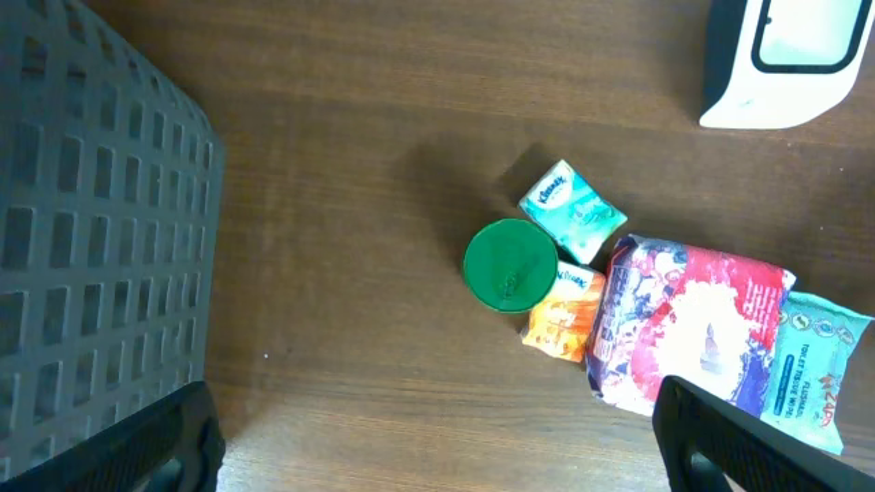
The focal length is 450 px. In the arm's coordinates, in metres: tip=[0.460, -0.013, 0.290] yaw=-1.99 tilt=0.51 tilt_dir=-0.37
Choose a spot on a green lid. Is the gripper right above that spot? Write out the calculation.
Green lid: at (512, 260)
Going straight down, the gripper lands at: (448, 301)
Gap right in the image ≈ 0.045 m
Gap up in the image ≈ 0.035 m
Image right, in the arm's axes = (cos(yaw), sin(yaw)) = (cos(-1.99), sin(-1.99)) = (-0.407, -0.913)
Image up, in the arm's axes = (-sin(yaw), cos(yaw)) = (0.913, -0.407)
Move = gap right × image right + gap up × image up = 0.045 × (-0.407, -0.913) + 0.035 × (0.913, -0.407) = (0.014, -0.055) m
New position = tip + move = (0.460, -0.013) + (0.014, -0.055) = (0.474, -0.068) m
Distance to move = √(0.014² + (-0.055)²) = 0.057 m
Lined up (within 0.02 m)? 0.057 ≥ 0.02, so no
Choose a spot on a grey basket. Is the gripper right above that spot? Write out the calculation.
Grey basket: at (114, 151)
Going straight down, the gripper lands at: (448, 301)
Gap right in the image ≈ -0.183 m
Gap up in the image ≈ 0.094 m
Image right, in the arm's axes = (cos(yaw), sin(yaw)) = (cos(-1.99), sin(-1.99)) = (-0.407, -0.913)
Image up, in the arm's axes = (-sin(yaw), cos(yaw)) = (0.913, -0.407)
Move = gap right × image right + gap up × image up = -0.183 × (-0.407, -0.913) + 0.094 × (0.913, -0.407) = (0.160, 0.129) m
New position = tip + move = (0.460, -0.013) + (0.160, 0.129) = (0.620, 0.116) m
Distance to move = √(0.160² + 0.129²) = 0.206 m
Lined up (within 0.02 m)? 0.206 ≥ 0.02, so no
